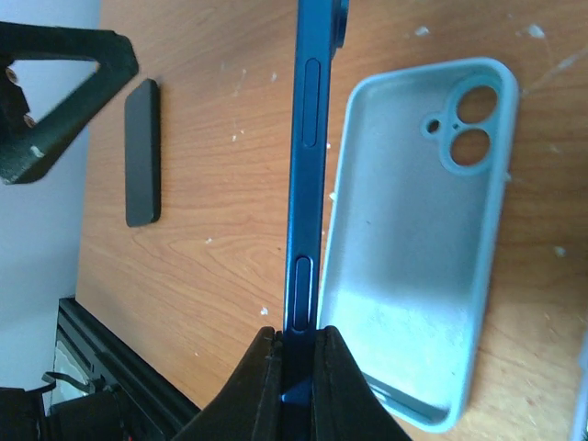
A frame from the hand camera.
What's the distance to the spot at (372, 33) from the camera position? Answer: It's 18.7 centimetres away.
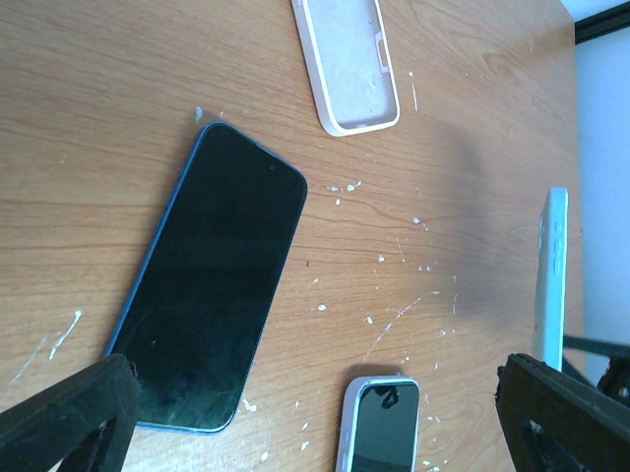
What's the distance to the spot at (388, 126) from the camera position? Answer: It's 27.9 centimetres away.
